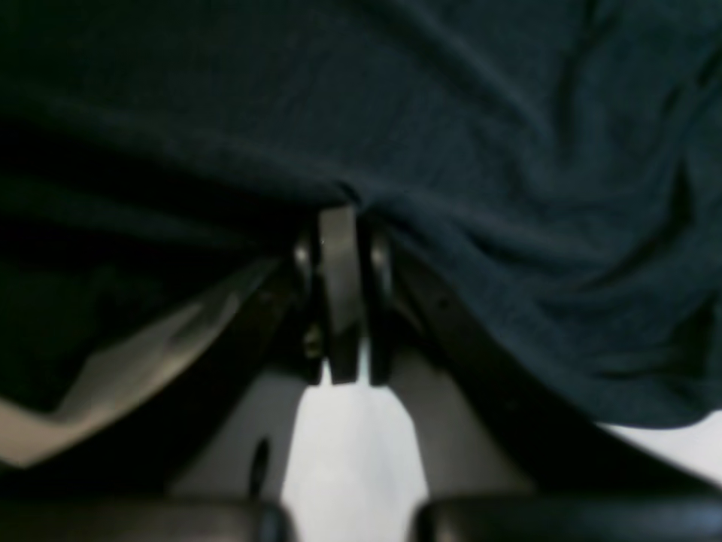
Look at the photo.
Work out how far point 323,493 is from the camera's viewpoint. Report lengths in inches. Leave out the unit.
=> 5.7
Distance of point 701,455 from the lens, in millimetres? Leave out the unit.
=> 163
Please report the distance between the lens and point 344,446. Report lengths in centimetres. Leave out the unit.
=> 14.6
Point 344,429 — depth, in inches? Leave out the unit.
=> 5.8
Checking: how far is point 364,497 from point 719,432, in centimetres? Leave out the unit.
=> 14.5
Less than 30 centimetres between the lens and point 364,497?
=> yes
